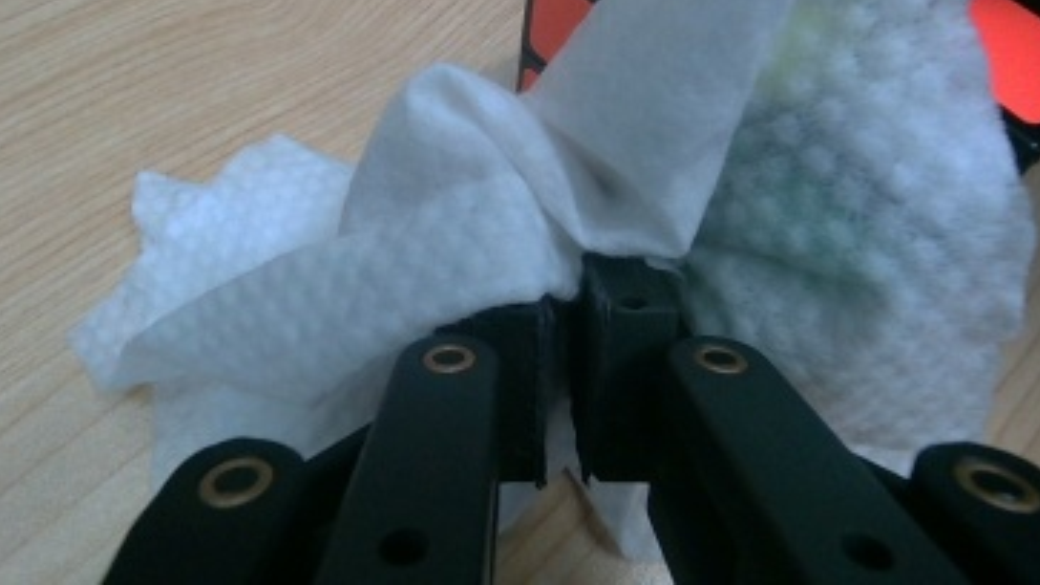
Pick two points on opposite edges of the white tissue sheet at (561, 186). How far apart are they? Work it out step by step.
Actual size ≈ 13.0 cm
Endpoints: (136, 195), (1015, 178)
Apparent size = √((1015 - 136)² + (195 - 178)²) = 879 px
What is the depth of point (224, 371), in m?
0.080
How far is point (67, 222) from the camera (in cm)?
11.6
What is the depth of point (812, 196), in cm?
6.6
